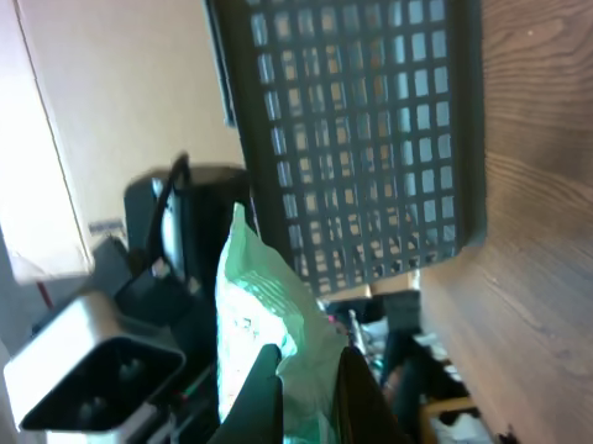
Question: Does point (x=471, y=209) or point (x=73, y=135) sit farther from the camera?
Answer: point (x=73, y=135)

Question: Does point (x=33, y=102) or point (x=580, y=418) sit farther from the camera?
Answer: point (x=33, y=102)

Question: Does point (x=69, y=121) or point (x=80, y=307) sit farther from the camera?
Answer: point (x=69, y=121)

Question: Let me know the depth of point (x=243, y=299). I need it in centimetres. Just the number.
Answer: 10.7

